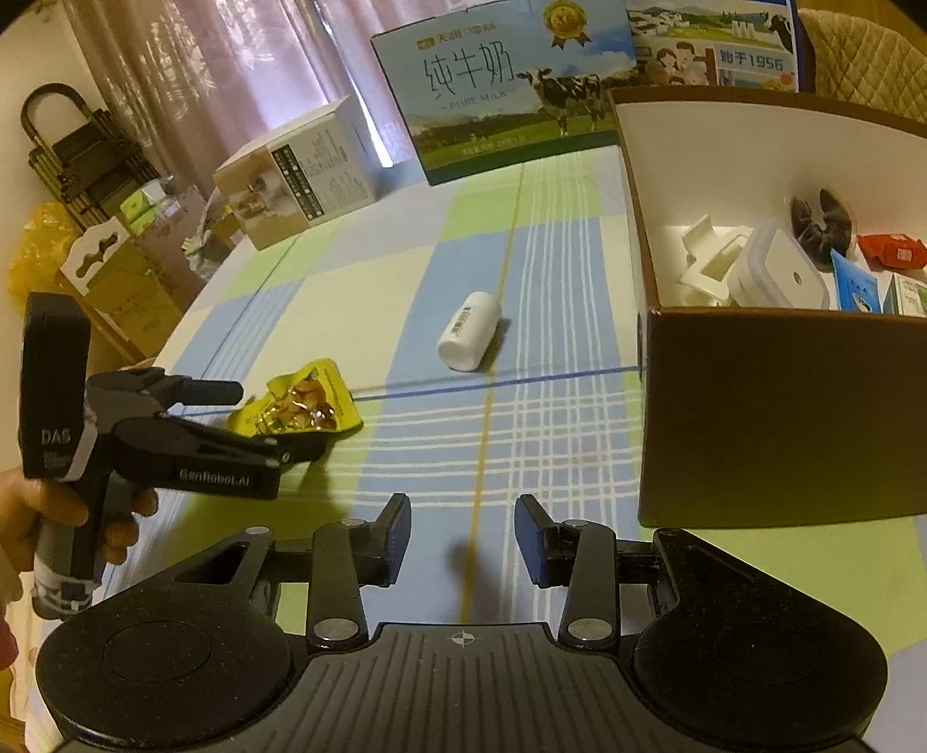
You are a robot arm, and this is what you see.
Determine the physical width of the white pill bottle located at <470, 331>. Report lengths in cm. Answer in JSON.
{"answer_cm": 2.8}
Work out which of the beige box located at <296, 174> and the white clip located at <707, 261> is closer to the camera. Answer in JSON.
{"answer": "white clip"}
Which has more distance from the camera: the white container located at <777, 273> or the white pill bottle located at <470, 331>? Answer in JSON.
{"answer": "white pill bottle"}
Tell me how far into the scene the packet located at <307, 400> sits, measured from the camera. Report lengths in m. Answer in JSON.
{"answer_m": 0.275}
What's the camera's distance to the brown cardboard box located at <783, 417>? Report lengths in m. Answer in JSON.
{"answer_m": 0.097}
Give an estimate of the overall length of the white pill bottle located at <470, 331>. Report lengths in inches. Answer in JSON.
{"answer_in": 2.1}
